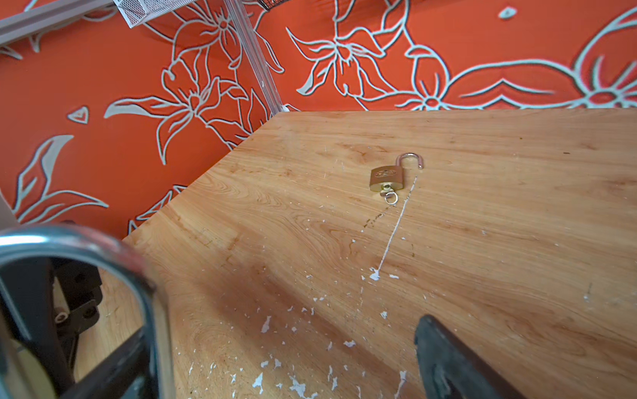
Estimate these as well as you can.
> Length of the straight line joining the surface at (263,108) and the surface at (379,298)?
around 727 millimetres
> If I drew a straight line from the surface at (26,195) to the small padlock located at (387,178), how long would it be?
around 715 millimetres
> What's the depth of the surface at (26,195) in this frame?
around 478 millimetres
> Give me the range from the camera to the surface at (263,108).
around 855 millimetres
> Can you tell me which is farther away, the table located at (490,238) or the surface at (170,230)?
the surface at (170,230)
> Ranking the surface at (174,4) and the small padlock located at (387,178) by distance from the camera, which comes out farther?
the surface at (174,4)
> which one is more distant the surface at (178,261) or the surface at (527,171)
the surface at (178,261)
